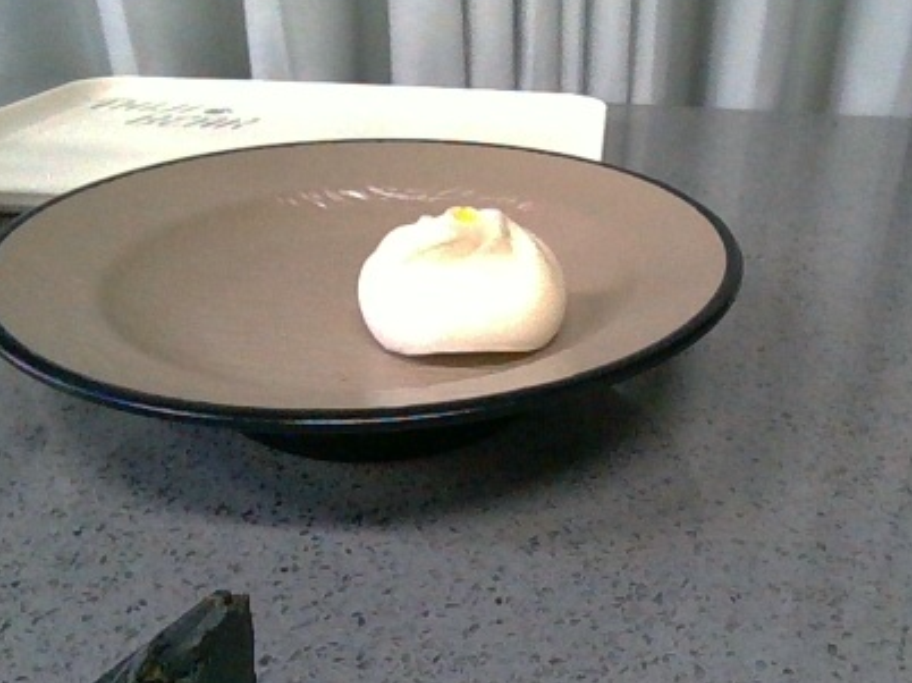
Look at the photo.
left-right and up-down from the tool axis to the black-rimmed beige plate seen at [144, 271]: left 13.2 cm and down 3.5 cm
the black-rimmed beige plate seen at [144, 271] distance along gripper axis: 19.8 cm
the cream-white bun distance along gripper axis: 15.5 cm
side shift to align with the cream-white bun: left 2.6 cm
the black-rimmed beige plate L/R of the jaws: left
